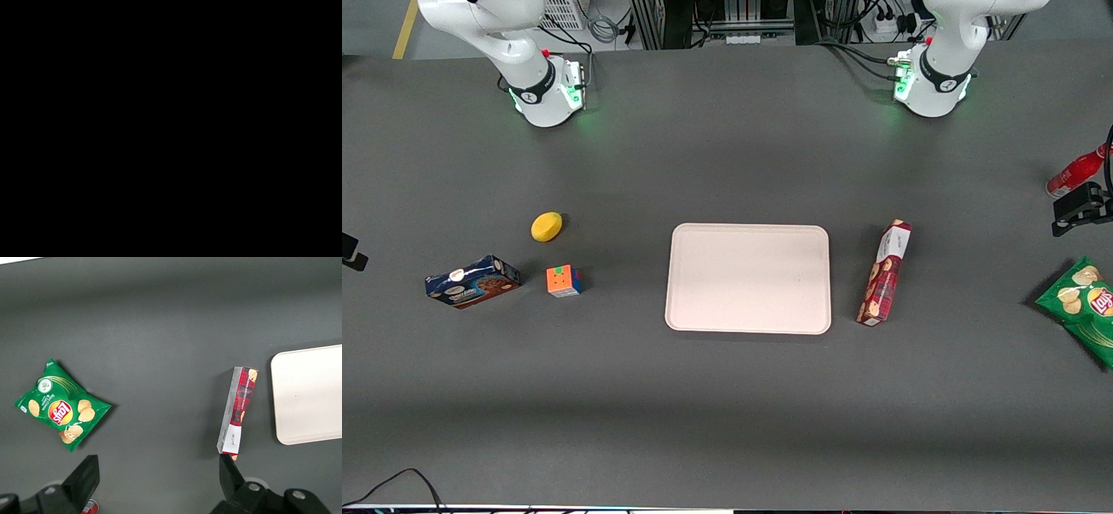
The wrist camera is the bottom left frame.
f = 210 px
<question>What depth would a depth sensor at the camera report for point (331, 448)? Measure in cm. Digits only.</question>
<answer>60.3</answer>
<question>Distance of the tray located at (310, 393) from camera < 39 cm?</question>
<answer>No</answer>
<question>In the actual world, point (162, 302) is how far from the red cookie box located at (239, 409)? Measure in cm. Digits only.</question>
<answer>34.1</answer>
